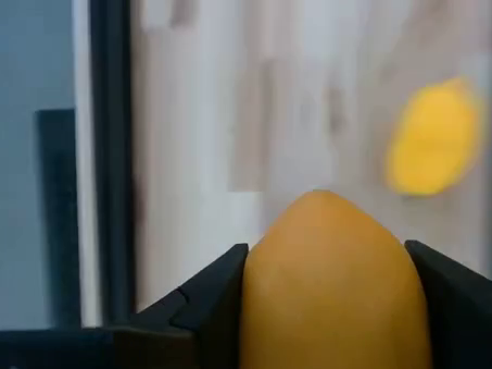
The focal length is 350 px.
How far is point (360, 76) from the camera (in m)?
0.234
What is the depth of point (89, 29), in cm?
24.1
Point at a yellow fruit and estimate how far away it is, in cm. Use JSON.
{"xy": [336, 333], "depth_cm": 7.6}
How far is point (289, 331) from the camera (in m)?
0.078
